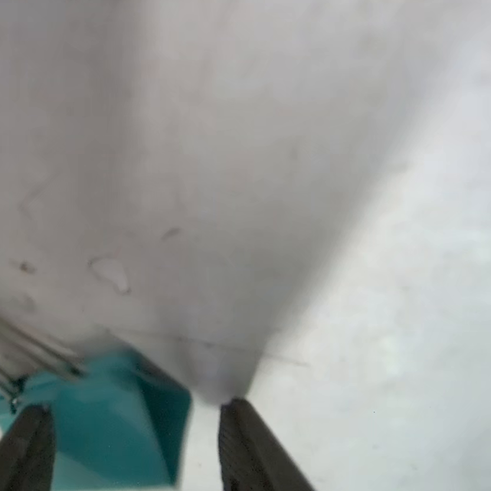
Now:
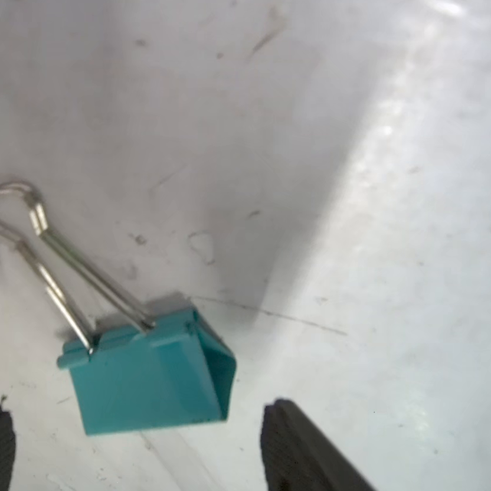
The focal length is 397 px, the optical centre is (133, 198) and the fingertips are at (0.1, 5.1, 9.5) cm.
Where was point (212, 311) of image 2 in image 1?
[146, 347]
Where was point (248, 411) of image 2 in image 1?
[204, 435]
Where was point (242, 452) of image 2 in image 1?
[201, 468]
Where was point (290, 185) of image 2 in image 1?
[218, 193]
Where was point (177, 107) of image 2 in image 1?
[24, 85]
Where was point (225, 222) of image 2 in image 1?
[133, 243]
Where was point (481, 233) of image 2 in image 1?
out of view
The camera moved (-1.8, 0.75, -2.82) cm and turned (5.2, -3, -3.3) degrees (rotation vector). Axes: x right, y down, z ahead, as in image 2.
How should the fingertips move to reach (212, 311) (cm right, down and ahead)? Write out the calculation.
Same point in image 1: (146, 347)
Lens distortion: small
Corrected for the turn = (146, 347) rotated by (-5.2, 3, 3.3) degrees = (158, 391)
Parallax in y = 391 - 311 = 80 px
Pixels from centre = 391 - 198 = 193 px
Depth = (focal length * move down - pixels from centre * move ahead) / parallax = (397 * 0.75 - 193 * (-2.82)) / 80 = (297.75 - (-544.26)) / 80 = 842.01 / 80 = 10.5 cm
Right of the camera ~ 2.1 cm
Down from the camera ~ 2.8 cm
Offset = (right, down, depth) - fingertips = (2.1, 2.8, 10.5) - (0.1, 5.1, 9.5) = (2.0, -2.3, 1.0) cm
If I closed now, would that point be between the fingertips? no
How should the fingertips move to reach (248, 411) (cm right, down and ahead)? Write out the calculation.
Same point in image 1: (204, 435)
Lens distortion: small
Corrected for the turn = (204, 435) rotated by (-5.2, 3, 3.3) degrees = (215, 494)
Parallax in y = 494 - 411 = 83 px
Pixels from centre = 494 - 198 = 296 px
Depth = (focal length * move down - pixels from centre * move ahead) / parallax = (397 * 0.75 - 296 * (-2.82)) / 83 = (297.75 - (-834.72)) / 83 = 1132.47 / 83 = 13.6 cm
Right of the camera ~ 4.0 cm
Down from the camera ~ 6.8 cm
Offset = (right, down, depth) - fingertips = (4.0, 6.8, 13.6) - (0.1, 5.1, 9.5) = (3.9, 1.7, 4.1) cm
If I closed now, would that point be between the fingertips? no
